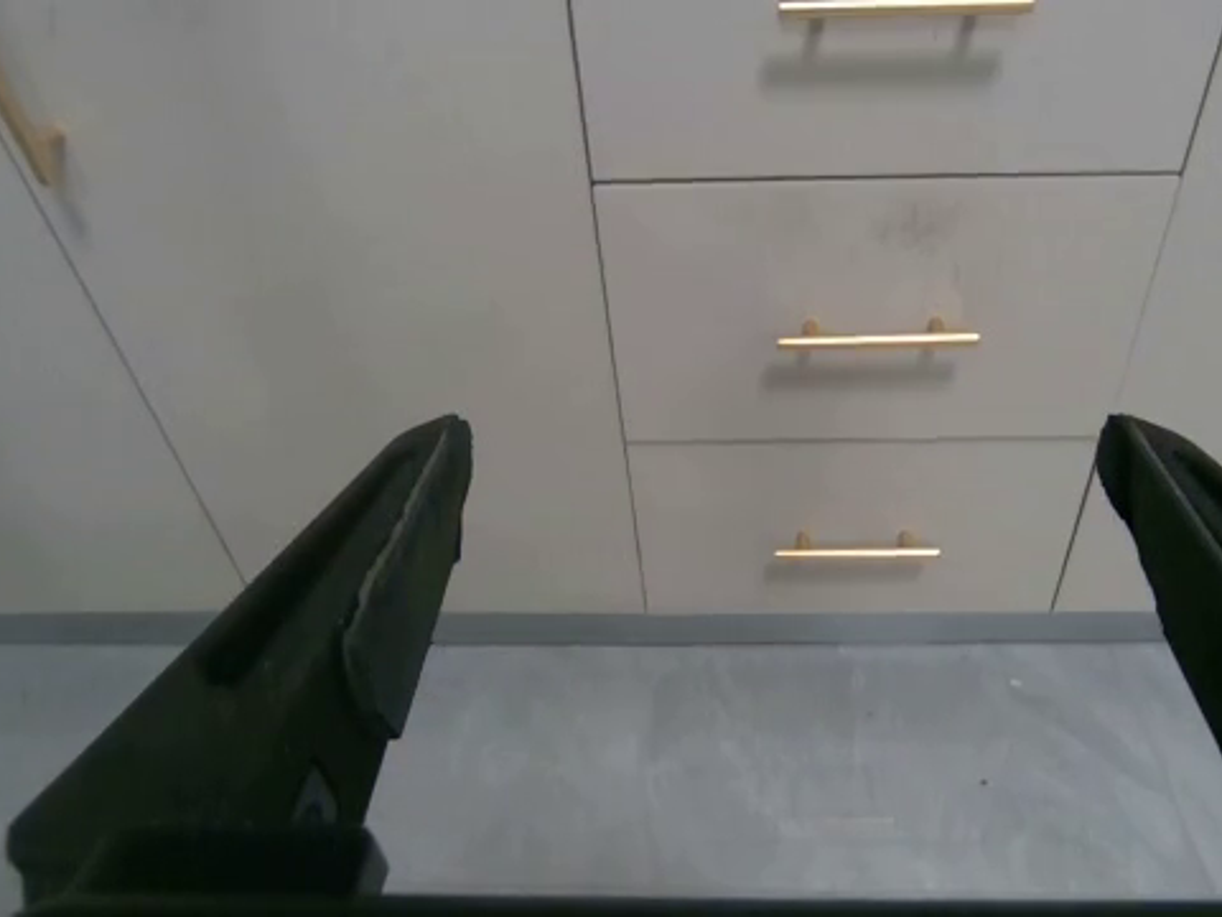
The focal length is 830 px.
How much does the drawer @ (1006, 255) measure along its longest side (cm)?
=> 41.6 cm.
